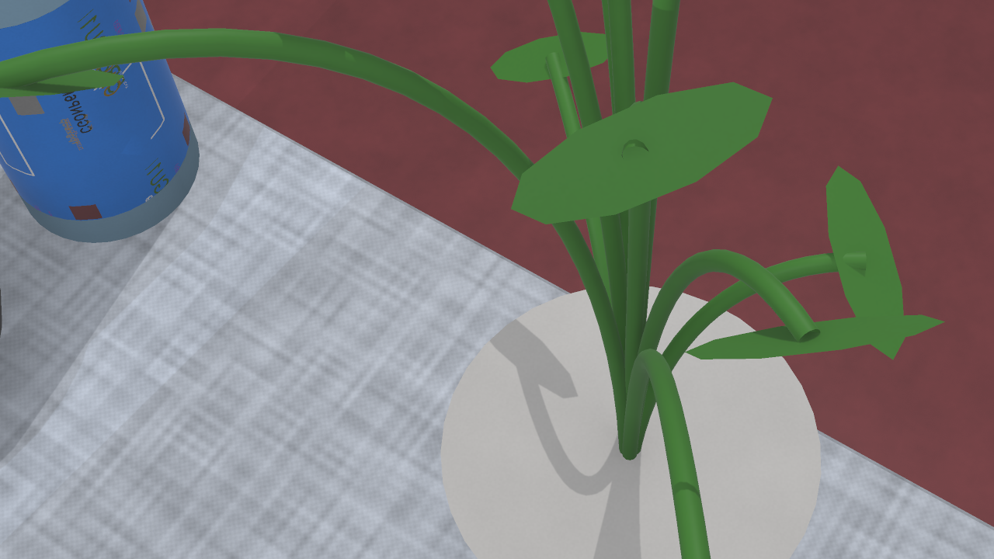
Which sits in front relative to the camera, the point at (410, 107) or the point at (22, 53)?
the point at (22, 53)

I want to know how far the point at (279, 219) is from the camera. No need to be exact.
536 mm

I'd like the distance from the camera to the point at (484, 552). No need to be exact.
372 mm

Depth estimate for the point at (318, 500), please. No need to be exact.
478 mm

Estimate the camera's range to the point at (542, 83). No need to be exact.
1719 mm

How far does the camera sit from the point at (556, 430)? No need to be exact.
388 mm

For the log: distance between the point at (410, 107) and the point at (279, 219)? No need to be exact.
1190 mm

